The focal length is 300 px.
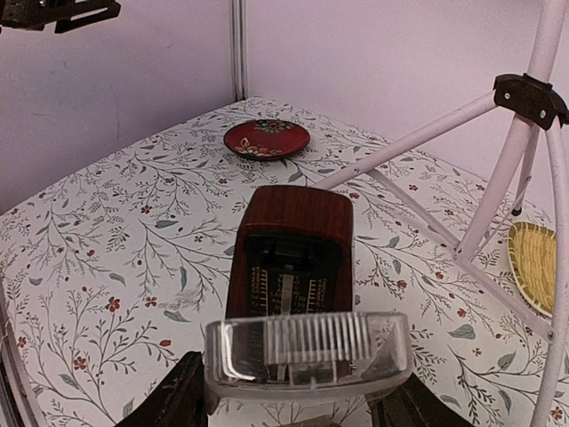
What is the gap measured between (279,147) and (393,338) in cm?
50.2

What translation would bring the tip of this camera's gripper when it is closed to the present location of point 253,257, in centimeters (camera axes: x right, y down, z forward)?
(-1.2, -3.7, 0.9)

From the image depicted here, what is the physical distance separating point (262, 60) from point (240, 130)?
0.880ft

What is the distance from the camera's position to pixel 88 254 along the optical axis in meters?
0.34

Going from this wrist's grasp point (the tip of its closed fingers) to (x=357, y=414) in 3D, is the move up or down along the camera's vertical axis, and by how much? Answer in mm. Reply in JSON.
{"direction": "down", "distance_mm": 113}

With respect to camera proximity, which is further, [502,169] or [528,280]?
[528,280]

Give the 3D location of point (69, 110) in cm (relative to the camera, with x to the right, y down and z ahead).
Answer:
(-43.7, -20.4, 48.3)

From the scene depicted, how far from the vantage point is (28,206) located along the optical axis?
16.15 inches

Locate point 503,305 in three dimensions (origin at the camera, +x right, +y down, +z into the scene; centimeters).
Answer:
(25.7, 11.1, 28.3)

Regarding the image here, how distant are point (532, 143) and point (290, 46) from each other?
1.872ft

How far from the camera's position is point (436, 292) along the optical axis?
1.003 ft

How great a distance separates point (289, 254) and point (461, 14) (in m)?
0.53

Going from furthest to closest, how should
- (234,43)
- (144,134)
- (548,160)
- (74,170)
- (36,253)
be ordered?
(234,43) → (144,134) → (74,170) → (548,160) → (36,253)

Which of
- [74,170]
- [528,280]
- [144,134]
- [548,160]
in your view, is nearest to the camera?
[528,280]

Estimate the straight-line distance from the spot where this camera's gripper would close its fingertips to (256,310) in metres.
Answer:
0.03

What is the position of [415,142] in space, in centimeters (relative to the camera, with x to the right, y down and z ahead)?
(11.0, -5.8, 23.6)

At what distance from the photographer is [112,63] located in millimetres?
508

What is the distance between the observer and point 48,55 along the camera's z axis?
395 millimetres

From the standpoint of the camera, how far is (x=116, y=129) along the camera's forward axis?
587mm

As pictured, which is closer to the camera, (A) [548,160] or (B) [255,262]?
(B) [255,262]

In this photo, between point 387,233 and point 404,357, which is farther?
point 387,233

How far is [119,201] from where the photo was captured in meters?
0.42

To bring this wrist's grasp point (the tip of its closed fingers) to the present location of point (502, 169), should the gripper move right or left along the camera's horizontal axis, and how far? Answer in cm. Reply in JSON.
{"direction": "right", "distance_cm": 17.9}

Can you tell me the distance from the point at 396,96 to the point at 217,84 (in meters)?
0.46

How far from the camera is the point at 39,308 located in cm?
26.5

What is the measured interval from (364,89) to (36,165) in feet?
2.29

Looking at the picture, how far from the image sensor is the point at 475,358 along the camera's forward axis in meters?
0.24
